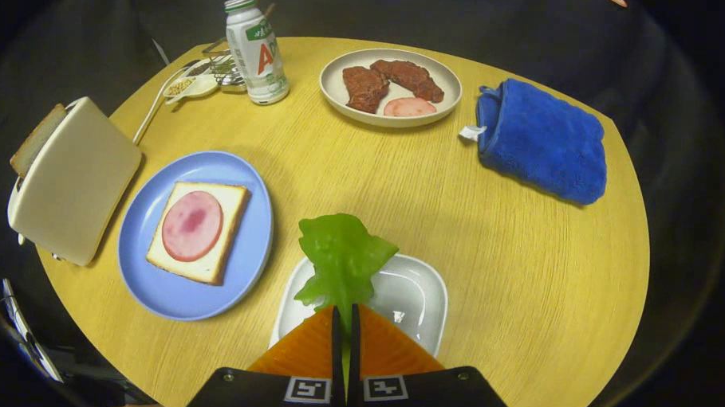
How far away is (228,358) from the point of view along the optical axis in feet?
0.58

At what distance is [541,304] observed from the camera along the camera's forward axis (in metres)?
0.20

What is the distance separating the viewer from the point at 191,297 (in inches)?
7.66

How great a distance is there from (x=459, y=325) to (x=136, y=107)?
740mm

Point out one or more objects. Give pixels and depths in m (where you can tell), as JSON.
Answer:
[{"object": "green lettuce leaf", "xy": [343, 257]}, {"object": "blue plate", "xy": [144, 228], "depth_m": 0.228}, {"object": "beige plate", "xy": [336, 96]}, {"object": "spoon dish", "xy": [190, 86], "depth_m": 0.364}, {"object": "white square tray", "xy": [416, 295], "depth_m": 0.205}, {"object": "cream toaster", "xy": [76, 181]}]

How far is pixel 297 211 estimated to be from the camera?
258mm

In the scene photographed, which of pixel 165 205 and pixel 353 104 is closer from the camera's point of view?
pixel 165 205

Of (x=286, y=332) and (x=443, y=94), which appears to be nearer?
(x=286, y=332)

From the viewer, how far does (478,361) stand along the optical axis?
17.2cm

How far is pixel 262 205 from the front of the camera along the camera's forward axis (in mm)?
244

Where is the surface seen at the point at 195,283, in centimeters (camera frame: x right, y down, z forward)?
(-16.4, 9.4, 20.5)

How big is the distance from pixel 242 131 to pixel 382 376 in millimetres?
361

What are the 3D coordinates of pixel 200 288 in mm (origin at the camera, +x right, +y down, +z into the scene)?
(-157, 98, 202)

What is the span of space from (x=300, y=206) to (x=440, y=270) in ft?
0.51

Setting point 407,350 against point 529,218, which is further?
point 529,218

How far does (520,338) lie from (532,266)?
87 mm

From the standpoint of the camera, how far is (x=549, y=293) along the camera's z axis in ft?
0.65

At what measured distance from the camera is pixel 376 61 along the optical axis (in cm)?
37.1
